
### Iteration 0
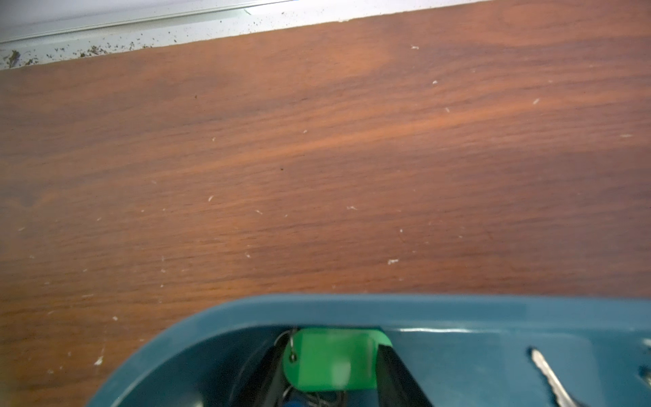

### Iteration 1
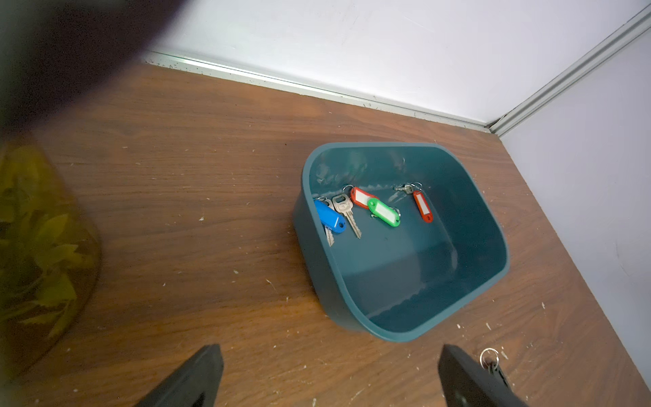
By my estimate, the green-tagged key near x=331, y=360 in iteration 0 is 80 millimetres from the camera.
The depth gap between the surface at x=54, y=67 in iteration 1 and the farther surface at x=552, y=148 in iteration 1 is 350 millimetres.
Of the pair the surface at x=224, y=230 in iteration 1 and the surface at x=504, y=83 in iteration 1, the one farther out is the surface at x=504, y=83 in iteration 1.
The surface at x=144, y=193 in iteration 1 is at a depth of 190 millimetres.
